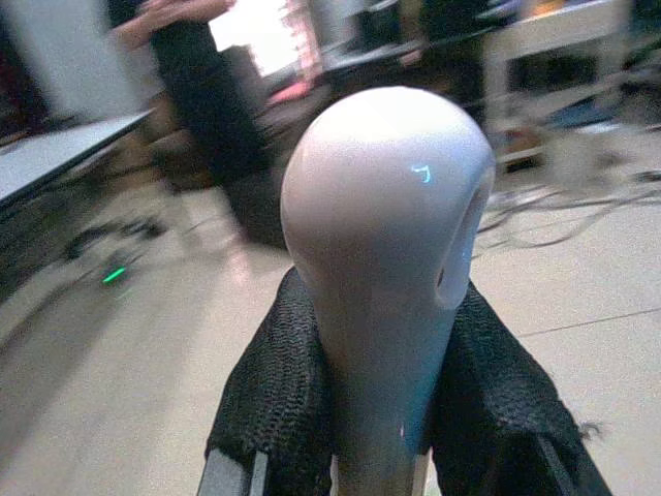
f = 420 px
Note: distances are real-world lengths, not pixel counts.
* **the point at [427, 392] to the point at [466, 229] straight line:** 2.6 cm
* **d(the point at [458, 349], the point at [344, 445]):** 2.6 cm
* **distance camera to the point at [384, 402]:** 6.4 cm
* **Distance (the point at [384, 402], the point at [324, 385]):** 1.0 cm
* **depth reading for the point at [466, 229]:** 6.1 cm
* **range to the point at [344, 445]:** 7.3 cm
